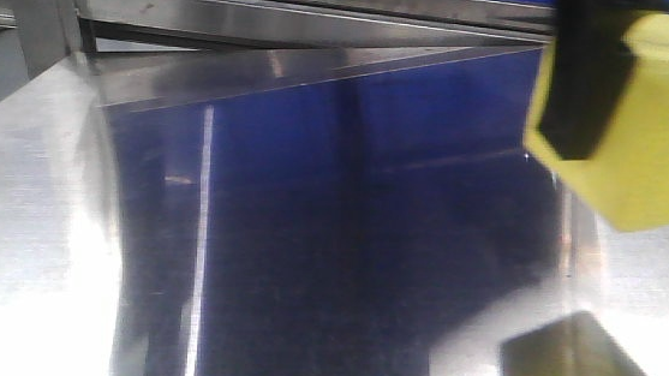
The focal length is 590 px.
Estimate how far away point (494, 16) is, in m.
0.687
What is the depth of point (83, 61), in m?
0.668
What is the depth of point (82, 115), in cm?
68.2
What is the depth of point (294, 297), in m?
0.282
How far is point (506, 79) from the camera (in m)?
0.754
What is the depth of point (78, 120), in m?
0.683
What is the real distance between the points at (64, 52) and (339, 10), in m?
0.312
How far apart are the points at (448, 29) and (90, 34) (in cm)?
41.8
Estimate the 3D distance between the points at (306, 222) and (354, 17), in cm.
39.7
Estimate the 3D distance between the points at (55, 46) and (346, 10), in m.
0.326
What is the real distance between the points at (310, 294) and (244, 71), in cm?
42.7
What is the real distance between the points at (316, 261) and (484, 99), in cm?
50.6
